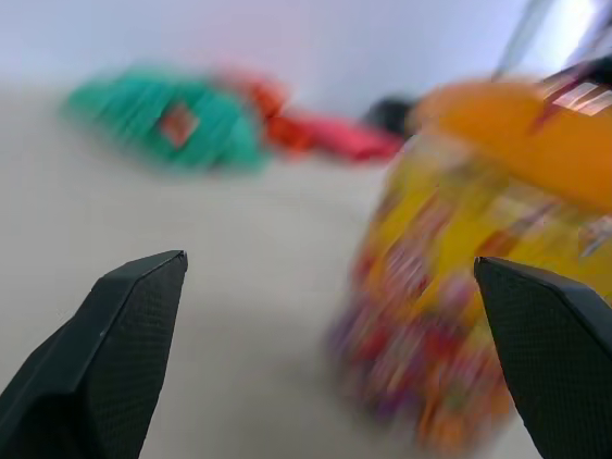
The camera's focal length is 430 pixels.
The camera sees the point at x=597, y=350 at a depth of 6.3 cm.
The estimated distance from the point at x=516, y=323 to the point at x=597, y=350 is 2.2 cm.
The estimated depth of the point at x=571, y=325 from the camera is 6.9 cm.
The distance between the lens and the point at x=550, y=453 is 7.2 cm.
